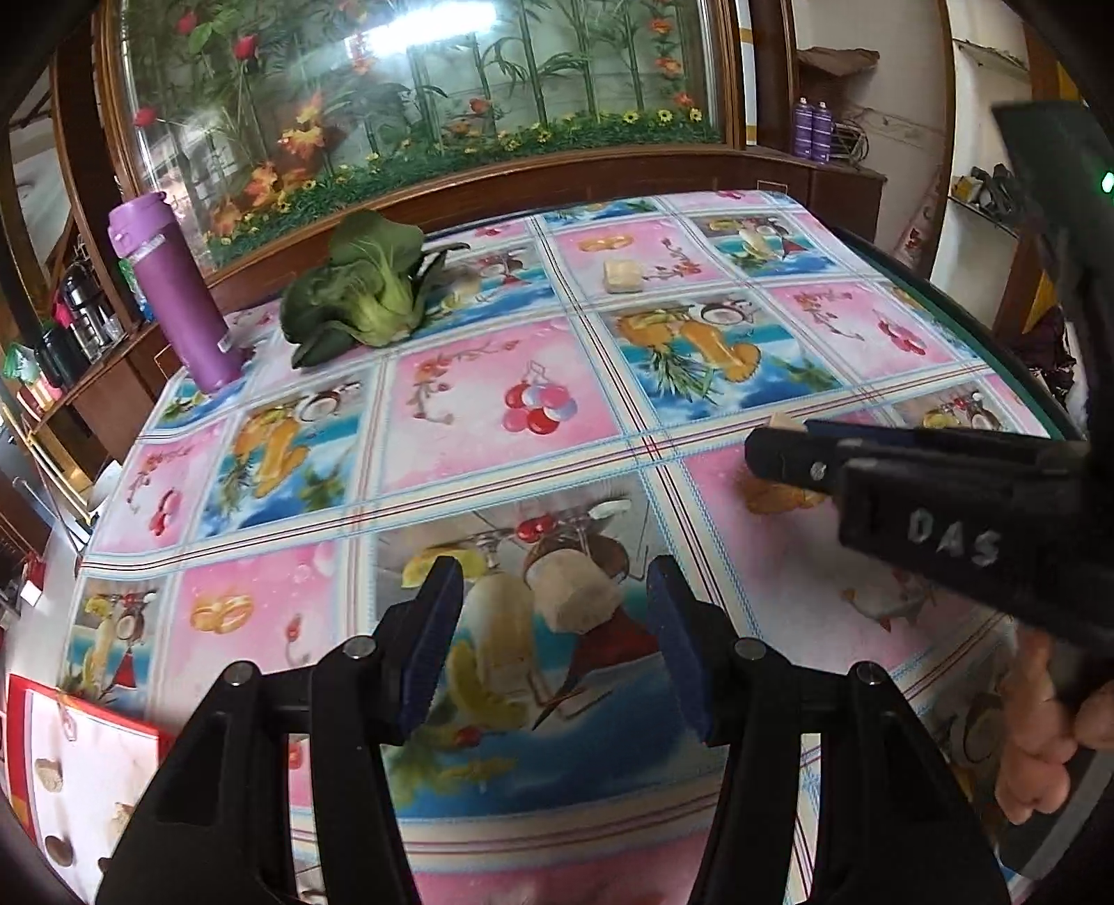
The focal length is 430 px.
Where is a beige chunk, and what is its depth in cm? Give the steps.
Location: (578, 598)
Endpoints: (540, 615), (600, 568)
Span in the image = sqrt((600 - 540)**2 + (615 - 568)**2) = 76 px
Physical span ~ 2.9 cm
Depth = focal length * physical span / span in the image = 430 * 2.9 / 76 = 16.4 cm
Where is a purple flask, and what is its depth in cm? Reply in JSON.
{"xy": [818, 143], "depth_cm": 86.9}
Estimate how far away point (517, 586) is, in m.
0.162
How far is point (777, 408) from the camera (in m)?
0.206
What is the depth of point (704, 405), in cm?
21.4
